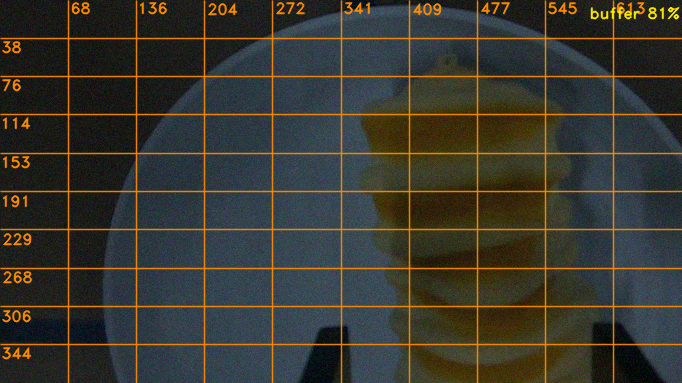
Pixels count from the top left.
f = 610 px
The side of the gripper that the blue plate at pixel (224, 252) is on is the left.
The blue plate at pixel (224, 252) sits 22.0 cm from the camera.
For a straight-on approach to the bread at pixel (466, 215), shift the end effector 0.0 cm left and 3.4 cm up.
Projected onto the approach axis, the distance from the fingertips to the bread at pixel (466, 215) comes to 1.2 cm.
